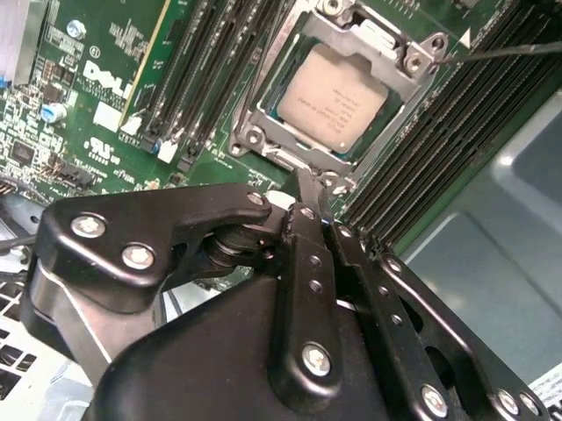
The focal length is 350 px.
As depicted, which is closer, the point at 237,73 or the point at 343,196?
the point at 237,73

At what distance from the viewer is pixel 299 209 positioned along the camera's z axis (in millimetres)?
126

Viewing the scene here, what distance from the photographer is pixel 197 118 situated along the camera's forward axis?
18.1 cm

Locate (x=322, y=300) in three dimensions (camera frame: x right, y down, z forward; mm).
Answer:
(10, 21, 79)

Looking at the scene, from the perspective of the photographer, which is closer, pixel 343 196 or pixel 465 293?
pixel 465 293

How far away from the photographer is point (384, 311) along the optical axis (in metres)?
0.085

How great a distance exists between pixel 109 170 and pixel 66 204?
142 millimetres

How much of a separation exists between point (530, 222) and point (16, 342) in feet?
0.930

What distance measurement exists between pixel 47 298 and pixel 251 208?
59 mm

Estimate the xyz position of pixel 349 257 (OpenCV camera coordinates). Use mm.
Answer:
(22, 15, 110)

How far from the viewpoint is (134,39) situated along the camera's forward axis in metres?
0.167

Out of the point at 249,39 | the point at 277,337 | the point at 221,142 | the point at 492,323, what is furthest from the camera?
the point at 221,142

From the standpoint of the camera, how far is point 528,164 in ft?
0.562

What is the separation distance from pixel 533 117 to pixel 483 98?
0.099 ft

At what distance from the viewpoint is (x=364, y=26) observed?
156mm

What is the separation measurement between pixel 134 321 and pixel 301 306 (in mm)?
33

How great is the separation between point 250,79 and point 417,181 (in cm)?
10.6

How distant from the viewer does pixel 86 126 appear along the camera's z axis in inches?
7.41

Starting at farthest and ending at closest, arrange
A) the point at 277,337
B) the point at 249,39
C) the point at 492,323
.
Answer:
the point at 249,39 → the point at 492,323 → the point at 277,337

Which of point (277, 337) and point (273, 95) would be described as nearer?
point (277, 337)

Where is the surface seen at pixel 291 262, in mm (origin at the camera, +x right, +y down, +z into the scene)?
(3, 13, 87)

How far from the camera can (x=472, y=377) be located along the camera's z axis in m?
0.086

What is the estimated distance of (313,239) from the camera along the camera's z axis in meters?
0.111
